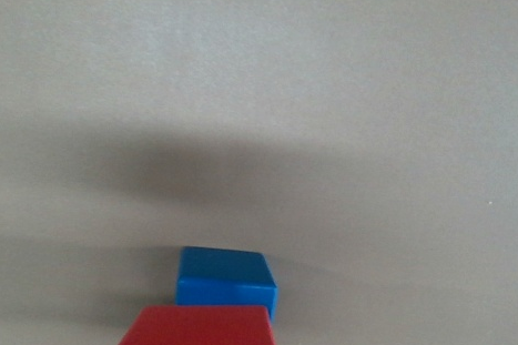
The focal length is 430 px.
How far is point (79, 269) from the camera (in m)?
0.249
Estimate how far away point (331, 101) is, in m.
0.231
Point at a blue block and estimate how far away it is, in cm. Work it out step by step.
Pixel: (226, 277)
Opposite edges: (178, 272), (276, 287)
Span in the image = sqrt((276 - 178)**2 + (287 - 272)**2) = 99 px
Physical span ~ 4.9 cm
Depth = focal length * physical span / span in the image = 430 * 4.9 / 99 = 21.3 cm
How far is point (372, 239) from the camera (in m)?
0.256
